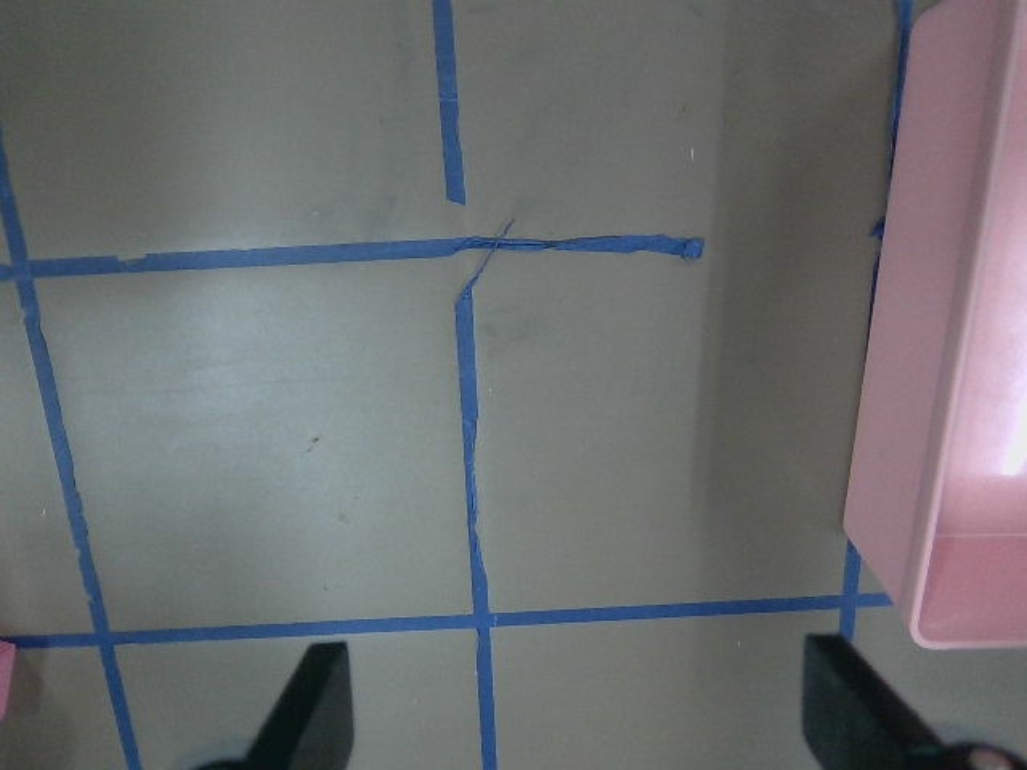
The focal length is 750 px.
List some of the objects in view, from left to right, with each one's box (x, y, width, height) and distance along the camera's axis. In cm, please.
- blue tape: [0, 634, 101, 16]; 47.8 cm
- pink plastic bin: [0, 642, 14, 78]; 47.0 cm
- blue tape: [29, 234, 675, 44]; 41.3 cm
- blue tape: [433, 0, 32, 205]; 38.8 cm
- blue tape: [454, 252, 43, 518]; 42.2 cm
- blue tape: [839, 542, 23, 98]; 47.6 cm
- pink plastic bin: [846, 0, 181, 648]; 35.1 cm
- blue tape: [857, 592, 37, 16]; 48.0 cm

